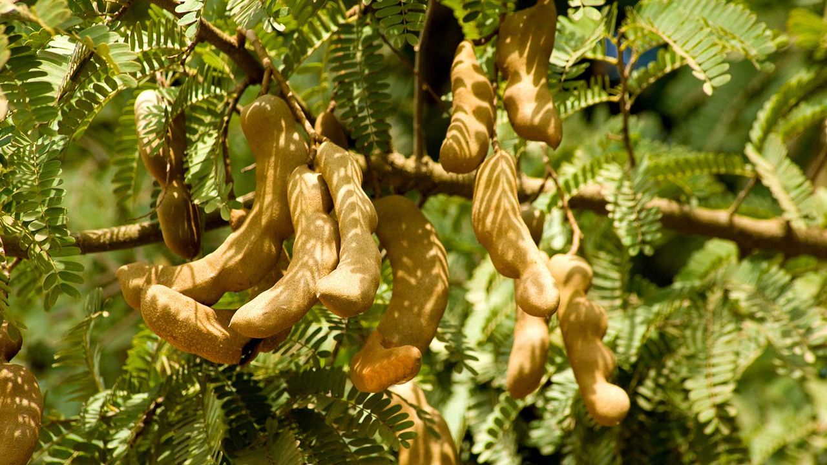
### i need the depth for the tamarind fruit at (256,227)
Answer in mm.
~470 millimetres

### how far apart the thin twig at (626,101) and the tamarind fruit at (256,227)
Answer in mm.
~274 millimetres

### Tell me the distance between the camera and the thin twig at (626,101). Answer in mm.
~659 millimetres

